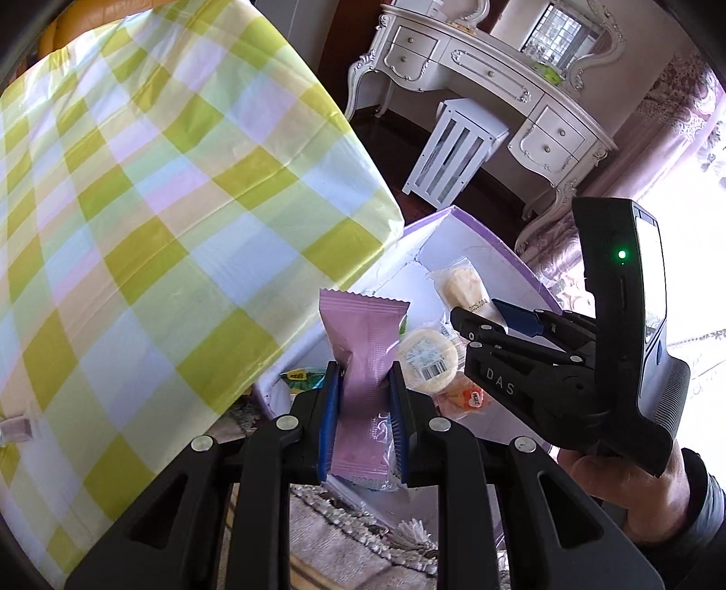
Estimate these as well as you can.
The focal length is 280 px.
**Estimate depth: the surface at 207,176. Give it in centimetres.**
19.5 cm

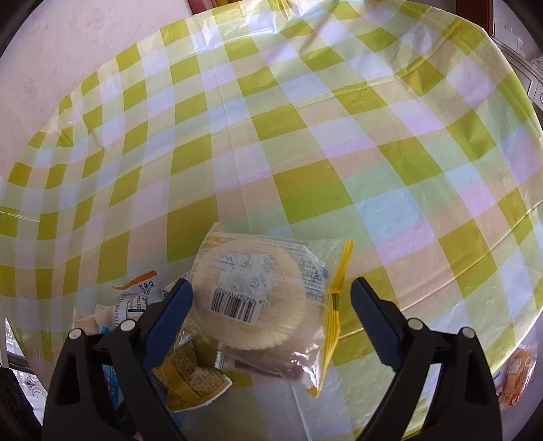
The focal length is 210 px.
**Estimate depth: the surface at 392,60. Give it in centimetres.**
21.3 cm

